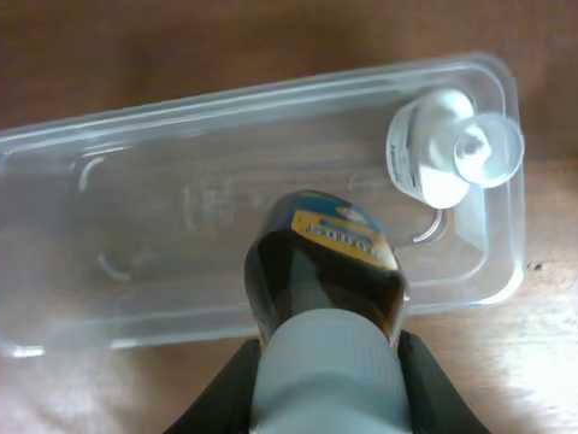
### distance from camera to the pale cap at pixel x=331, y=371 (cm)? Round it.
7 centimeters

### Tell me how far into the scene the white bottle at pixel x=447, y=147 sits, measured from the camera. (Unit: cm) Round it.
17 centimeters

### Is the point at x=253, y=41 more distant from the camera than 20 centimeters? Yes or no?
Yes

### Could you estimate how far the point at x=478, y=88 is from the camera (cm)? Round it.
19 centimeters

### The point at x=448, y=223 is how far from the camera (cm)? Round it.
30 centimeters

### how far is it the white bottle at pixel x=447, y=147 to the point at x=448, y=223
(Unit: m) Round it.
0.15 meters

